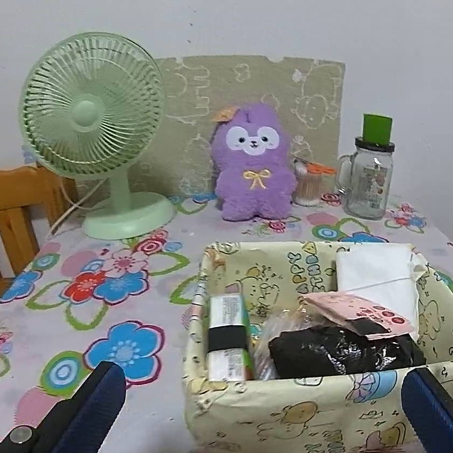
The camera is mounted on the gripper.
- Suppose a toss meant for the green desk fan hit the pink packet at (361,311) instead. Did it go wide to the right or left of the target, as seen by the camera?
- right
- To push the white folded pack away from the purple plush, should I put my hand on the left or right side of the white folded pack, as seen from the camera?
- left
- Suppose the white folded pack was accidentally set down in the green desk fan's spot. To return it, should it go left or right in this view?
- right
- Should the photographer's focus distance for the purple plush be set nearer or farther compared with that for the white folded pack?
- farther
- Is it false that the green lid sits right of the photo's centre?
- no
- Starting from the centre of the picture, which direction leads away from the black crinkled bag at (340,352), left or right?
- left
